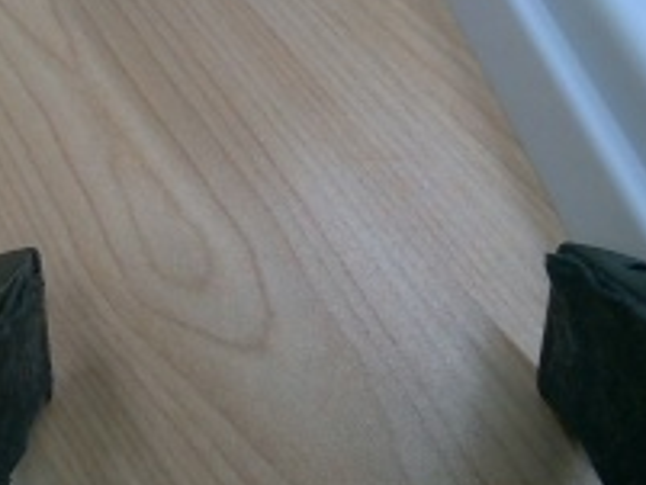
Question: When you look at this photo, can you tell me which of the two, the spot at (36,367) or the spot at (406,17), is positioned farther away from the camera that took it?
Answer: The spot at (406,17) is the farther one.

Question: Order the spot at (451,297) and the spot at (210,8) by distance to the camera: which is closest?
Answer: The spot at (451,297) is closer.

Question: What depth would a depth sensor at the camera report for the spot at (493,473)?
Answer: Its depth is about 101 millimetres.

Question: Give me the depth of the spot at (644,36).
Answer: Maybe 114 millimetres.

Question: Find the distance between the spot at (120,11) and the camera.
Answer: About 135 millimetres.

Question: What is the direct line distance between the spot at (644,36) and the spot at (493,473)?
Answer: It's about 70 millimetres.

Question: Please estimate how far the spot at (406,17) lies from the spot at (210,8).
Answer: 39 millimetres

